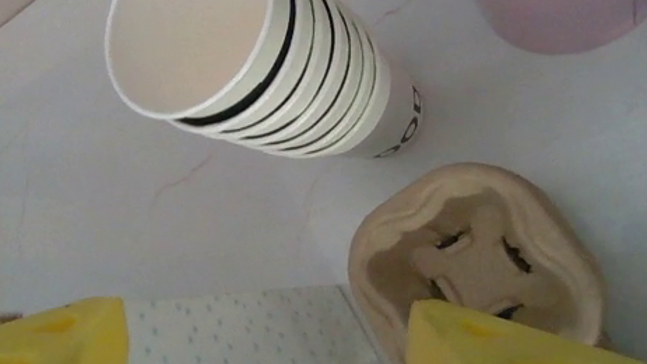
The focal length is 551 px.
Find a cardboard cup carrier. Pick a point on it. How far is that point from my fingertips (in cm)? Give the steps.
Where the fingertips would meet: at (268, 325), depth ≈ 9.4 cm
Cardboard cup carrier: at (473, 257), depth ≈ 29.8 cm
Ahead = object depth - fingertip depth = 29.8 - 9.4 = 20.4 cm
Right of the fingertips ≈ 11.5 cm
Down from the fingertips ≈ 3.6 cm
Distance = sqrt(ahead^2 + right^2 + down^2) = sqrt(20.4^2 + 11.5^2 + 3.6^2) = 23.7 cm
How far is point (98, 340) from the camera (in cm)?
8.0
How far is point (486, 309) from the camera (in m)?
0.29
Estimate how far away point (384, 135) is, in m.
0.33
